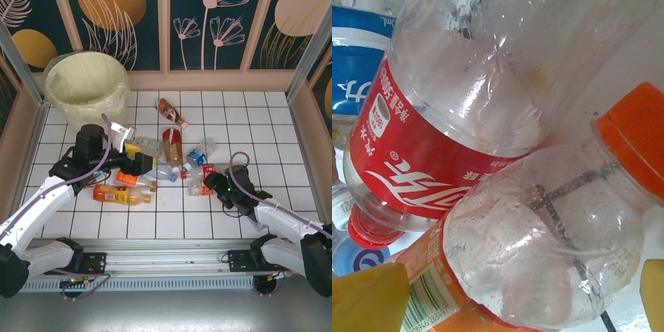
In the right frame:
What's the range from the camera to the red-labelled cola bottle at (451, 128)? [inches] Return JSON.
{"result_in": 3.5}
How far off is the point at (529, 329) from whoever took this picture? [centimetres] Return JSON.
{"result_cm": 8.9}
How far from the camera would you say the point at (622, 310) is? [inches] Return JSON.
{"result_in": 4.4}
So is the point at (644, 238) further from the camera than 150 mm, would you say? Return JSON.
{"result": false}
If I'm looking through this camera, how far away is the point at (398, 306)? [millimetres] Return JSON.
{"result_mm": 89}
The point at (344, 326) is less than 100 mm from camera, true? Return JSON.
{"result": true}
